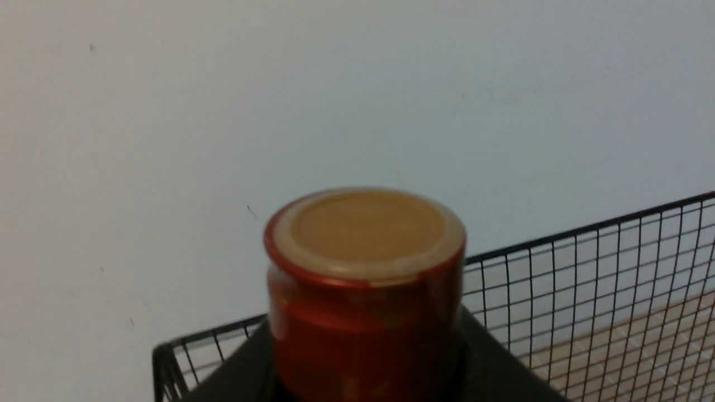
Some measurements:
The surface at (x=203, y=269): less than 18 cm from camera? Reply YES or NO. NO
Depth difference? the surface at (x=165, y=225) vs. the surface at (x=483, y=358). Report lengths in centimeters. 26.0
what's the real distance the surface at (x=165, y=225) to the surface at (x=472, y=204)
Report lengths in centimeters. 23.6
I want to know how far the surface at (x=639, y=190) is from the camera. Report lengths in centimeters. 46.2
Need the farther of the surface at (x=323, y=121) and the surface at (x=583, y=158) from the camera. surface at (x=583, y=158)
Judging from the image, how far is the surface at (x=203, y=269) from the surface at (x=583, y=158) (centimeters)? 32.2
